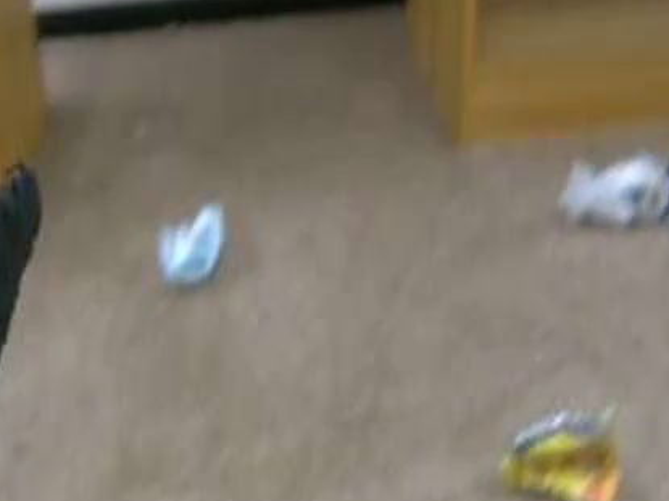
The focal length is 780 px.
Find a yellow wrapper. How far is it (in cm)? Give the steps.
Location: (563, 458)
Endpoints: (501, 469), (619, 462)
Apparent size = √((619 − 501)² + (469 − 462)²) = 118 px
Actual size ≈ 9.9 cm
Depth = focal length × actual size ÷ apparent size = 780 × 9.9 ÷ 118 = 65.4 cm
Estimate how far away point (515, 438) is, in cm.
71.6
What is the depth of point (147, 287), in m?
0.92
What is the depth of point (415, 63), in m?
1.34
